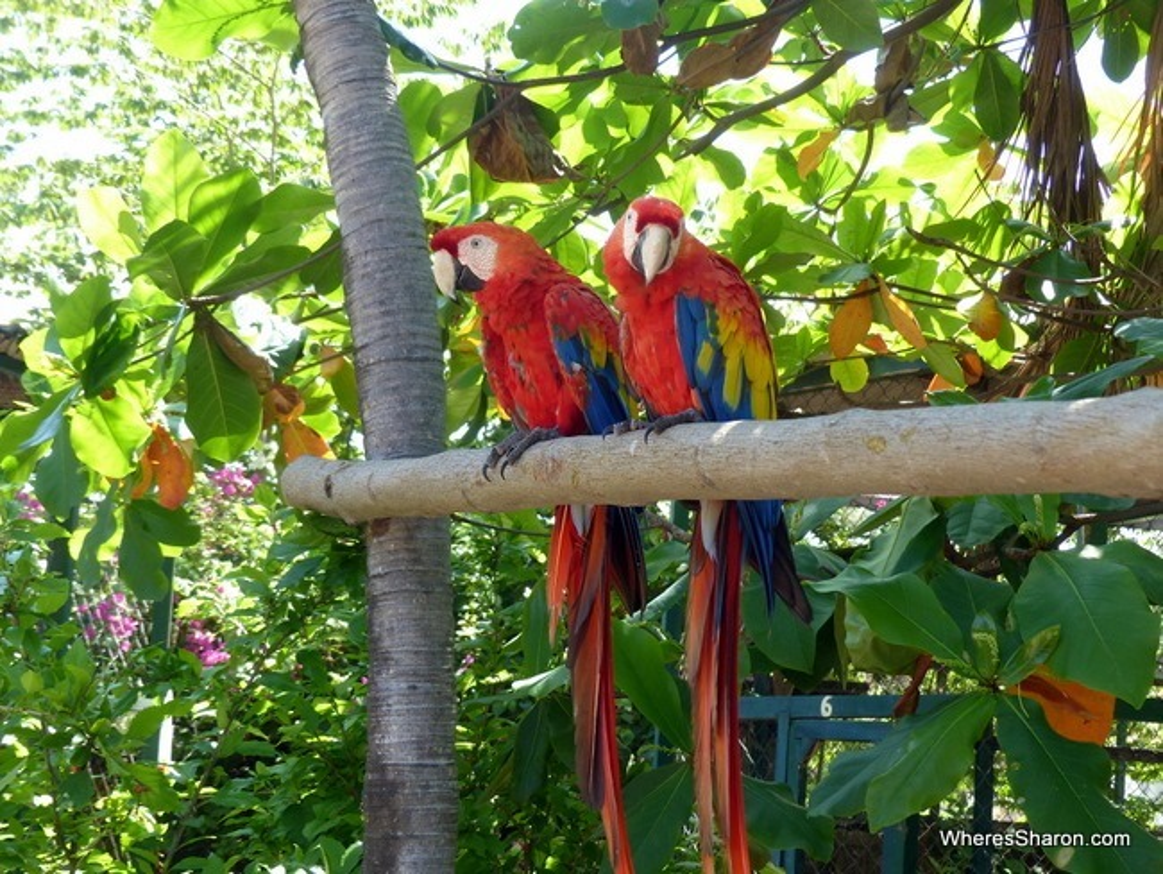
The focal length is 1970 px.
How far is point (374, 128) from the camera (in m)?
2.70
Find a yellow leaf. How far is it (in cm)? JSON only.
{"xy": [1070, 706], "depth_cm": 252.7}
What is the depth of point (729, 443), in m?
2.12
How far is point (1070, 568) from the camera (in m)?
2.50
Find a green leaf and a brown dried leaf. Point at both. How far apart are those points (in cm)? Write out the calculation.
Green leaf: at (900, 611), depth ≈ 249.1 cm
Brown dried leaf: at (516, 144), depth ≈ 305.9 cm
Gap across the image ≈ 84.5 cm
Depth gap = 305.9 - 249.1 = 56.8 cm
Distance = √(gap across the image² + depth gap²) = √(84.5² + 56.8²) = 101.8 cm
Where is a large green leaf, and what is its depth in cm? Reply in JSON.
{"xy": [1092, 622], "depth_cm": 241.6}
